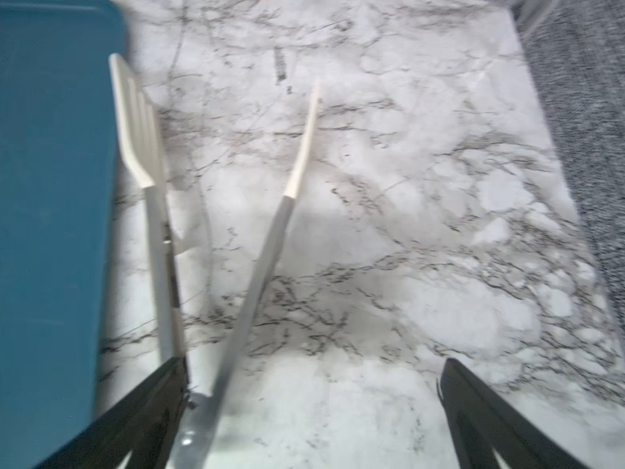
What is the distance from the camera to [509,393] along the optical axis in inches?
7.46

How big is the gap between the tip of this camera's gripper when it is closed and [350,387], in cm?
9.8

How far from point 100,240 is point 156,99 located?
120 millimetres

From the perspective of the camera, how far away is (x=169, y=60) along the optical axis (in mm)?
233

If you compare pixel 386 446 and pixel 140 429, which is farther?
pixel 386 446

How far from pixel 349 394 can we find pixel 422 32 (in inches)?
13.83

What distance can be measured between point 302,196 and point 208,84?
0.130 m

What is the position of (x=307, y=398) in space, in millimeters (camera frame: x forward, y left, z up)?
(172, 3, -99)

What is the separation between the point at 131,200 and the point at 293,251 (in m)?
0.123

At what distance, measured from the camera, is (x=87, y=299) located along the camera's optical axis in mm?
166

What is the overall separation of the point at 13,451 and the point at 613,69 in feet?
1.872

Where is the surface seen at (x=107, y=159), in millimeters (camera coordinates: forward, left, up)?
(192, 150, 51)

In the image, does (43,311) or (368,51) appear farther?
(368,51)

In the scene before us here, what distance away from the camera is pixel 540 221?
0.776 ft

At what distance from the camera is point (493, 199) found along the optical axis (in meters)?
0.237

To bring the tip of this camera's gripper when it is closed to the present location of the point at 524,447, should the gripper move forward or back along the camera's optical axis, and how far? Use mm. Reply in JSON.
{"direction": "back", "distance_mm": 43}

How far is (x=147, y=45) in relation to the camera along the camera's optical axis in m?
0.235

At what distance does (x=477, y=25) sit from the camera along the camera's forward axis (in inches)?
12.20

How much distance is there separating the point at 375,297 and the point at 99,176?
0.705 feet

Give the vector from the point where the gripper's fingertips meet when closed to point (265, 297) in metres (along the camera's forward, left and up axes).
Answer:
(0.090, 0.033, 0.006)

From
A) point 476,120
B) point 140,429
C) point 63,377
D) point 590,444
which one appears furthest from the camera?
point 476,120

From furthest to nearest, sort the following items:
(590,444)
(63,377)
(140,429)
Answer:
(590,444), (63,377), (140,429)

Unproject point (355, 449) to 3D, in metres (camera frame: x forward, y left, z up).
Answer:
(0.168, -0.027, -0.125)

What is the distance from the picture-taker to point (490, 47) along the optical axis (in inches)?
11.84

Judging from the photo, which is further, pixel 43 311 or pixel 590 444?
pixel 590 444

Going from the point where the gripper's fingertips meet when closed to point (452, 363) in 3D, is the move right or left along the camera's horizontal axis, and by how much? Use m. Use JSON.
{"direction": "right", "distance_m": 0.045}

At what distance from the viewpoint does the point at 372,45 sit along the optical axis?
275 millimetres
